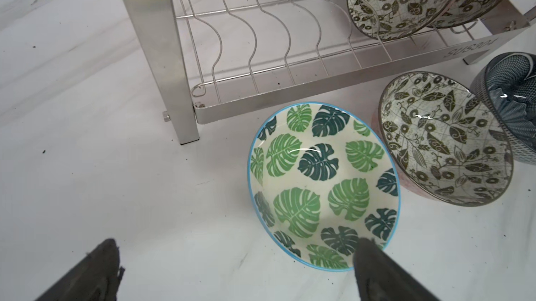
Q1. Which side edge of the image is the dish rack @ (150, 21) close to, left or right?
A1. left

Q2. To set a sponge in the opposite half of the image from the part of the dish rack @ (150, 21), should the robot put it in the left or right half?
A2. right

